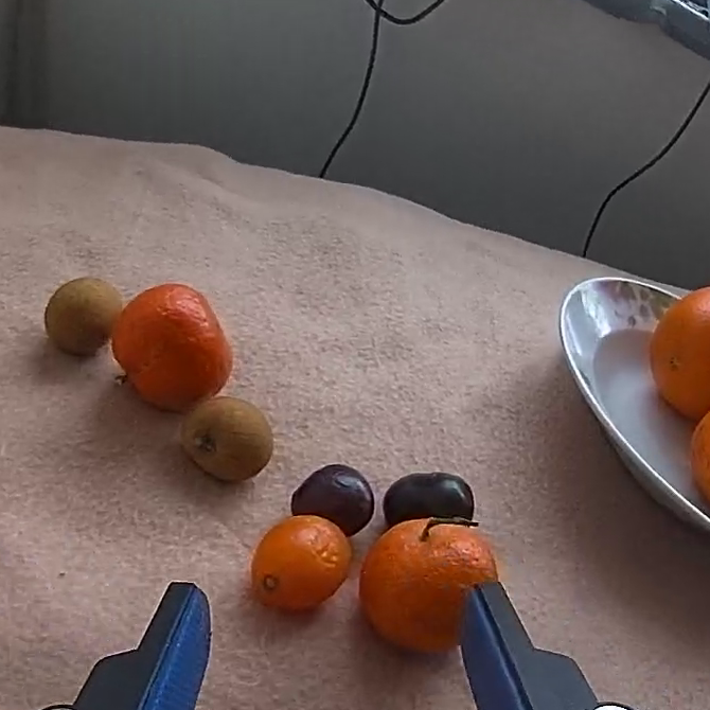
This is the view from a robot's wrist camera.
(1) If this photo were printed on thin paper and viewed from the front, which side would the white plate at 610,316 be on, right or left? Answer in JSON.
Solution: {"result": "right"}
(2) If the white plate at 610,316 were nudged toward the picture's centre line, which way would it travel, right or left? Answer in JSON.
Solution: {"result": "left"}
